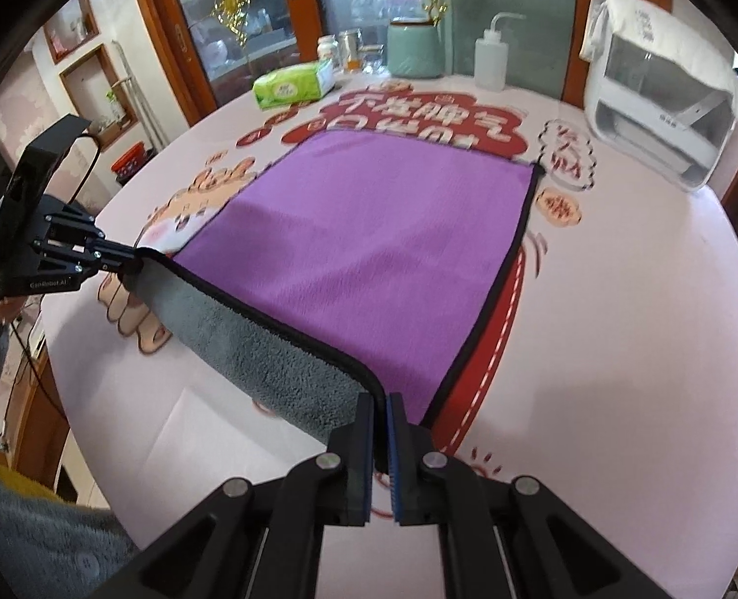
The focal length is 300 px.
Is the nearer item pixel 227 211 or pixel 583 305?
pixel 583 305

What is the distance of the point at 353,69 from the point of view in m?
0.56

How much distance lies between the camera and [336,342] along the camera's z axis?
19.7cm

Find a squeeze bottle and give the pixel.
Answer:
(490,59)

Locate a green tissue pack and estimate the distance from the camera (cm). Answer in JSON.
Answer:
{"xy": [294, 86], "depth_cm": 43.9}

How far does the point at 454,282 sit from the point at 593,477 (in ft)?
0.56

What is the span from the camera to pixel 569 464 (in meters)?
0.14

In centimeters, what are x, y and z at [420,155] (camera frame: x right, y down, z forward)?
(5.6, -16.1, 30.3)

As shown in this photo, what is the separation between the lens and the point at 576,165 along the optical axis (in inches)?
11.40

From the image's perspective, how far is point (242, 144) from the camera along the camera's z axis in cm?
40.2

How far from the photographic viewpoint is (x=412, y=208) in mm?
256

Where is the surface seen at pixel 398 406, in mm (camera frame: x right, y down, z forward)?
(11, 39, 105)

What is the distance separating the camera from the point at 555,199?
0.26m

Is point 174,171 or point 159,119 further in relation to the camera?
point 159,119

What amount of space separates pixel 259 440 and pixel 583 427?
0.21 meters

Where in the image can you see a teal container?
[414, 50]

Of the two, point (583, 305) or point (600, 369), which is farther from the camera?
point (583, 305)

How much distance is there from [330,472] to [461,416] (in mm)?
118

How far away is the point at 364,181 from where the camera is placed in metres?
0.28

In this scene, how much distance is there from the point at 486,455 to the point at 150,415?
255 mm

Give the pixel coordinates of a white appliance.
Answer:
(662, 113)
